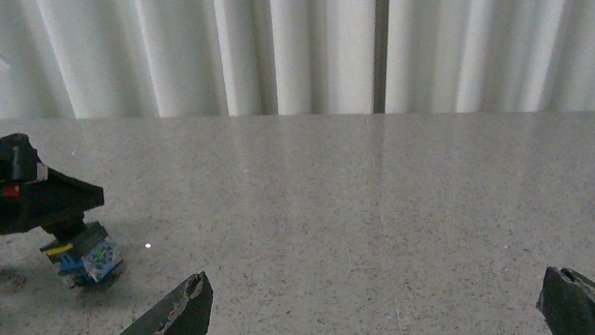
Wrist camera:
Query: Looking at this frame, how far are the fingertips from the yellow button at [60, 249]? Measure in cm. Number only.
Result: 28.6
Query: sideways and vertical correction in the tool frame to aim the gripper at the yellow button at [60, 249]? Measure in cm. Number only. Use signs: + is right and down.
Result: (-20.7, 11.7)
